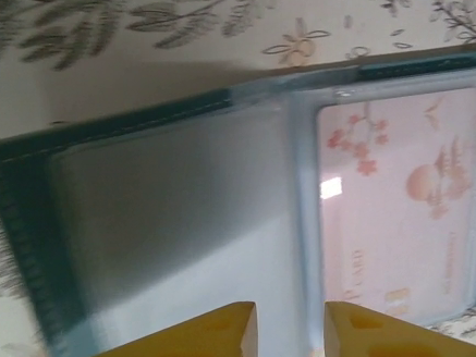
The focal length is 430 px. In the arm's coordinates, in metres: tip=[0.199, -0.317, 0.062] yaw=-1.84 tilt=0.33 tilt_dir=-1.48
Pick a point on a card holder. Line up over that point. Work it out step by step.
Card holder: at (24, 219)
Going straight down, the gripper lands at: (253, 241)
Gap right in the picture ≈ -0.058 m
Gap up in the picture ≈ 0.017 m
Picture right, in the arm's axes = (cos(yaw), sin(yaw)) = (cos(-1.84), sin(-1.84)) = (-0.266, -0.964)
Picture up, in the arm's axes = (-sin(yaw), cos(yaw)) = (0.964, -0.266)
Move = gap right * picture right + gap up * picture up = -0.058 * (-0.266, -0.964) + 0.017 * (0.964, -0.266) = (0.032, 0.051) m
Goal = tip + move = (0.199, -0.317) + (0.032, 0.051) = (0.231, -0.266) m
Length of the move = sqrt(0.032^2 + 0.051^2) = 0.060 m
Lined up before the move (within 0.02 m)? 0.060 >= 0.02, so no
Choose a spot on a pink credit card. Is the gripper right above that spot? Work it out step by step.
Pink credit card: at (400, 198)
Going straight down, the gripper lands at: (253, 241)
Gap right in the picture ≈ 0.049 m
Gap up in the picture ≈ 0.006 m
Picture right, in the arm's axes = (cos(yaw), sin(yaw)) = (cos(-1.84), sin(-1.84)) = (-0.266, -0.964)
Picture up, in the arm's axes = (-sin(yaw), cos(yaw)) = (0.964, -0.266)
Move = gap right * picture right + gap up * picture up = 0.049 * (-0.266, -0.964) + 0.006 * (0.964, -0.266) = (-0.007, -0.049) m
Goal = tip + move = (0.199, -0.317) + (-0.007, -0.049) = (0.192, -0.366) m
Length of the move = sqrt((-0.007)^2 + (-0.049)^2) = 0.049 m
Lined up (within 0.02 m)? 0.049 >= 0.02, so no
